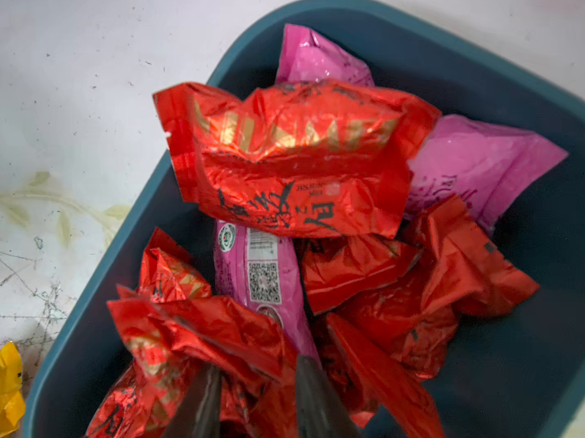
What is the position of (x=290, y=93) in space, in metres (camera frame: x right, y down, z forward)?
(-0.001, -0.041, 0.098)

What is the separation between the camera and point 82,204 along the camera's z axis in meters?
0.18

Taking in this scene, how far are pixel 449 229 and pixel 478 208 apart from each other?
0.02 m

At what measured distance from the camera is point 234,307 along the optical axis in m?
0.11

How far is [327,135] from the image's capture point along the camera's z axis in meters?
0.10

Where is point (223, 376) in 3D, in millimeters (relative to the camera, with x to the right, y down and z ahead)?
(-25, 52, 96)

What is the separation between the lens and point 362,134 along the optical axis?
0.10 meters

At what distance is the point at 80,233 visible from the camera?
0.18 meters

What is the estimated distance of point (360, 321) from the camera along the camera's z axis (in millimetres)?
136

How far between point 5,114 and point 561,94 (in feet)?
1.09

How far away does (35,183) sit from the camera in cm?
18.4

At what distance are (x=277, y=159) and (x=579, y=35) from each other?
0.668ft

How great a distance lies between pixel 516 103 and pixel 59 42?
29.0 centimetres

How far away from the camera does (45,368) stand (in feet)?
0.35

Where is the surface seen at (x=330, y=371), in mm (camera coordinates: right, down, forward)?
(16, 65, 131)

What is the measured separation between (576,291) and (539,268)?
0.01 meters

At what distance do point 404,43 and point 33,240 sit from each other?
0.26 metres

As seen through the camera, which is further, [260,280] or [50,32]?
[50,32]

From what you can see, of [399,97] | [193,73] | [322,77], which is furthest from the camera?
[193,73]

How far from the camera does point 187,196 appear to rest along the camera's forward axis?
11.3 cm

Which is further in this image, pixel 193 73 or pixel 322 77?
pixel 193 73

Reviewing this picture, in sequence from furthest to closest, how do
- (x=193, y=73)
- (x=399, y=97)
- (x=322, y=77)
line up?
(x=193, y=73), (x=322, y=77), (x=399, y=97)

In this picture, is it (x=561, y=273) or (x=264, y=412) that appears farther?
(x=561, y=273)
